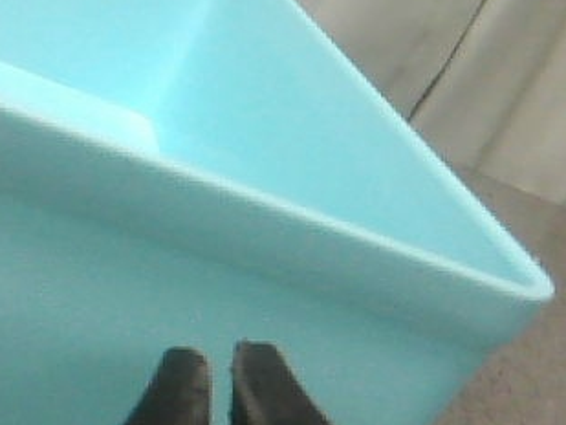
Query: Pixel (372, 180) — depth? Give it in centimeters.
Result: Roughly 25.2 cm.
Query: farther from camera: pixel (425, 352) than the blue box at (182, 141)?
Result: No.
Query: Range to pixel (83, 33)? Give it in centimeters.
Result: Around 44.0 cm.
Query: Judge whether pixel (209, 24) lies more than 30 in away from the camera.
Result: No.
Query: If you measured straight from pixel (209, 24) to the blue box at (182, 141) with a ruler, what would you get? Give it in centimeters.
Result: About 6.5 cm apart.
